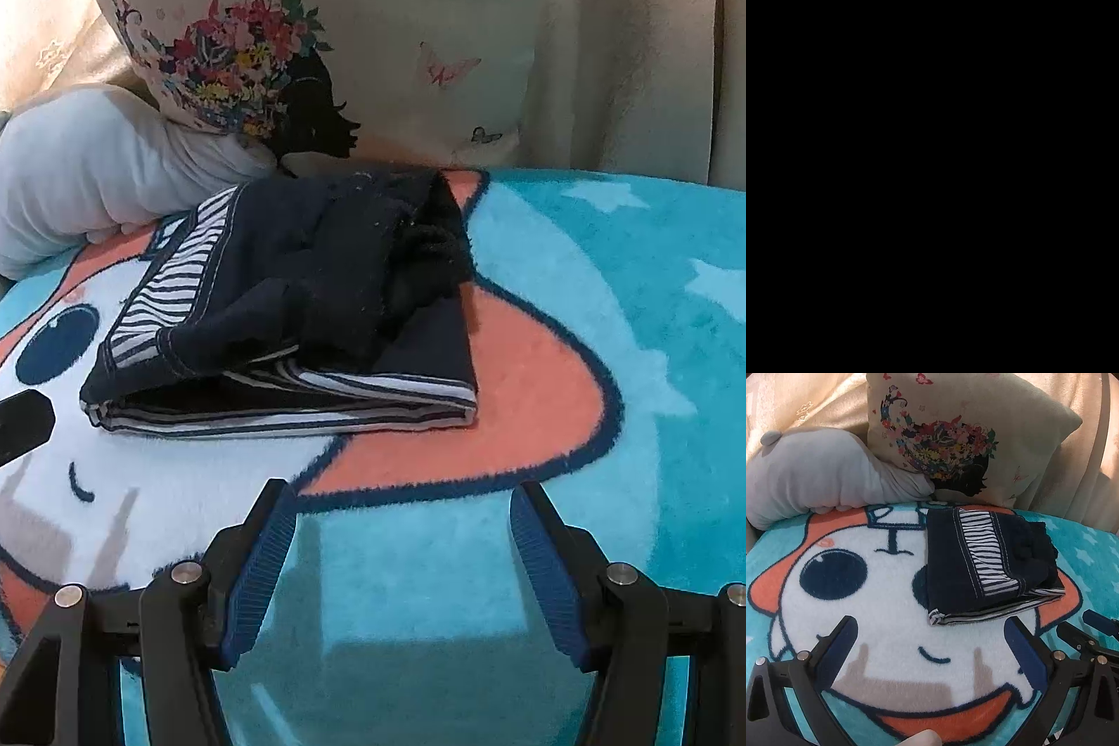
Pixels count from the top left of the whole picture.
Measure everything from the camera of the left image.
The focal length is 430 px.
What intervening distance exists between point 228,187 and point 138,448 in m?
0.257

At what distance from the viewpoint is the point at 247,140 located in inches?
11.94

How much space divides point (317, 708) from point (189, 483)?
0.105 m

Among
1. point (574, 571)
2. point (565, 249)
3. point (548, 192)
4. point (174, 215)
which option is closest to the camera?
point (574, 571)

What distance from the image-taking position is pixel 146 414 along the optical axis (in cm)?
18.2

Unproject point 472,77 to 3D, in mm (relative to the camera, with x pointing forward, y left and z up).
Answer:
(232, -63, 196)

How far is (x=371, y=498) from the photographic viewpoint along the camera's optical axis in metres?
0.146

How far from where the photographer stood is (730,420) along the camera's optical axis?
13.0cm

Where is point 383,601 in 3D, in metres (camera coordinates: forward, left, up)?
(0.121, -0.002, -0.071)

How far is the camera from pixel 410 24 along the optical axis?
0.196m

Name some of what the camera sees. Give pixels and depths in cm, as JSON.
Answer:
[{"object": "blanket", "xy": [726, 395], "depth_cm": 13.9}]

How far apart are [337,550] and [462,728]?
7.1 centimetres

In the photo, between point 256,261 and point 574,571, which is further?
point 256,261

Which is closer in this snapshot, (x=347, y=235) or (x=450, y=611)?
(x=450, y=611)

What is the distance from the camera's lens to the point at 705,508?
11.1 cm

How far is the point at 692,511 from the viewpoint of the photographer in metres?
0.112

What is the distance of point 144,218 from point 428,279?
33.4cm

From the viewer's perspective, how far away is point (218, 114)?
27.9 centimetres
